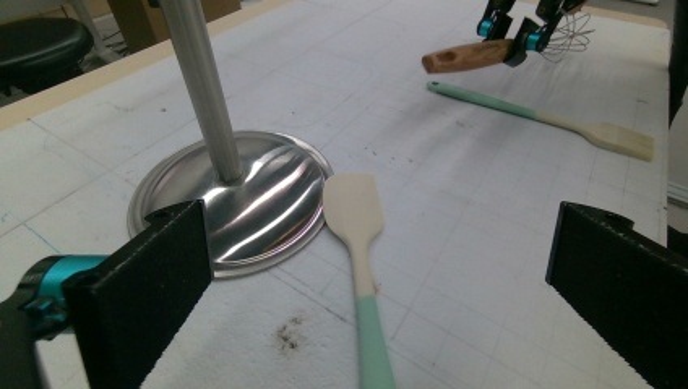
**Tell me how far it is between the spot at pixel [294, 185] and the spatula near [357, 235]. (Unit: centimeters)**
It comes to 6 cm.

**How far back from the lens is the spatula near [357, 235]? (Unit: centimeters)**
The spatula near [357, 235] sits about 24 cm away.

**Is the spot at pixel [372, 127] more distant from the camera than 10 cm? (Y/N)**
Y

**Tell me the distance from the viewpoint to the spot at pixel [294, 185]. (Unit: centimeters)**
26 cm from the camera.

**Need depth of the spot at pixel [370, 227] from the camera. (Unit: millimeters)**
The camera is 240 mm from the spot at pixel [370, 227].

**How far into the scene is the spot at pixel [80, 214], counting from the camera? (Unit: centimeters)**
About 25 cm from the camera.

